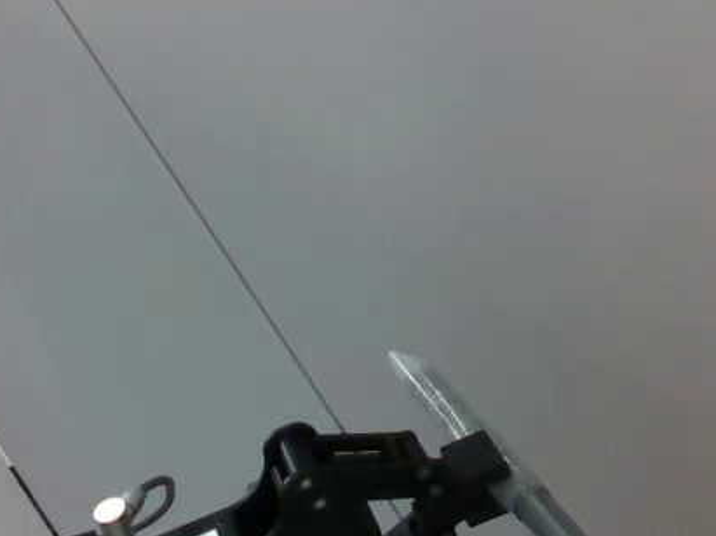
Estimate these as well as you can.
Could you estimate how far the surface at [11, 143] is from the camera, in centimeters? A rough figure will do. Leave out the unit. 80
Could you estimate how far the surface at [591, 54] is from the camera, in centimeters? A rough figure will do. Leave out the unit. 51
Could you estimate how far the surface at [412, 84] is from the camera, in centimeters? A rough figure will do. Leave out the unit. 57
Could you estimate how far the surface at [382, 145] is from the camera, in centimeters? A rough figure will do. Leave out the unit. 60
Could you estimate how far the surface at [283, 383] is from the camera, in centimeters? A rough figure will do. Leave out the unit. 72
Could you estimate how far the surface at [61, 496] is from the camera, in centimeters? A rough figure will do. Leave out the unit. 94
